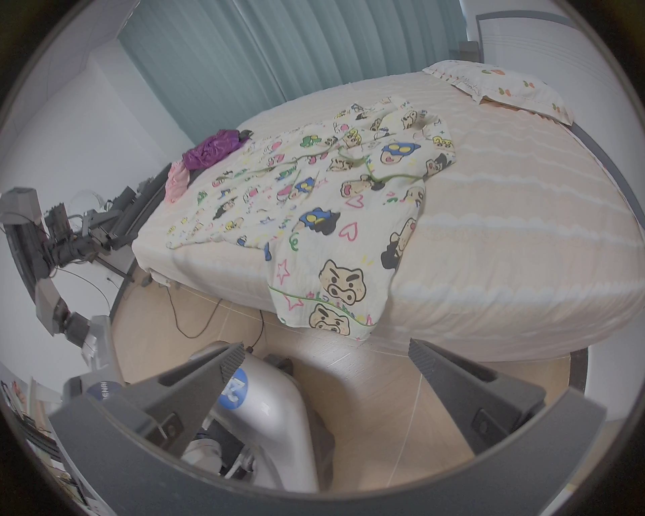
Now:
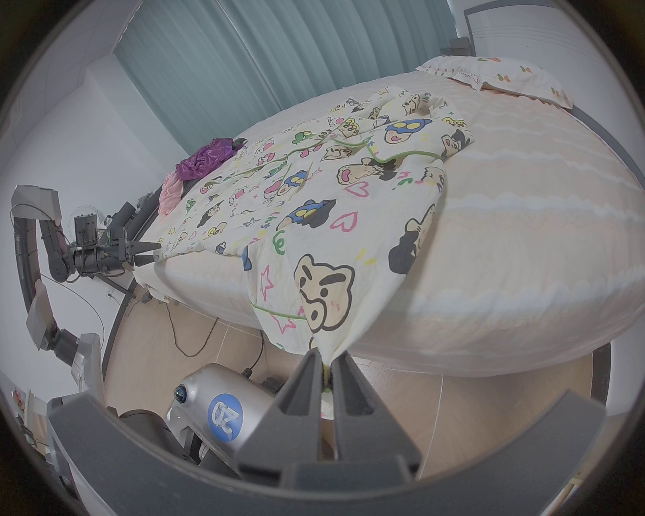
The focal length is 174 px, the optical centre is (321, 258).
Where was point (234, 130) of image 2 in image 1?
[237, 118]
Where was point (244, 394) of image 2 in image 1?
[250, 368]
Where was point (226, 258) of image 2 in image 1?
[246, 249]
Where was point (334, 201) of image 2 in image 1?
[339, 213]
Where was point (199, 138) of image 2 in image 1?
[203, 124]
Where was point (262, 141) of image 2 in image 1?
[270, 139]
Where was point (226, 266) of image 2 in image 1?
[246, 256]
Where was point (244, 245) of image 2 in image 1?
[265, 241]
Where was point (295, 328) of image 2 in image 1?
[303, 305]
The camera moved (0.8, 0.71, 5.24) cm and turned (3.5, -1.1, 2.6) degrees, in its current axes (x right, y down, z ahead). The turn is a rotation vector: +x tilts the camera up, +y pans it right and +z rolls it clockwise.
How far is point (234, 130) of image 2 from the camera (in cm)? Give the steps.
In image 1: (237, 118)
Lens distortion: too large to triangulate
Depth by eye ≈ 156.4 cm
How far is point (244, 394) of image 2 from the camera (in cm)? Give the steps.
In image 1: (250, 368)
Lens distortion: too large to triangulate
Depth by eye ≈ 26.4 cm
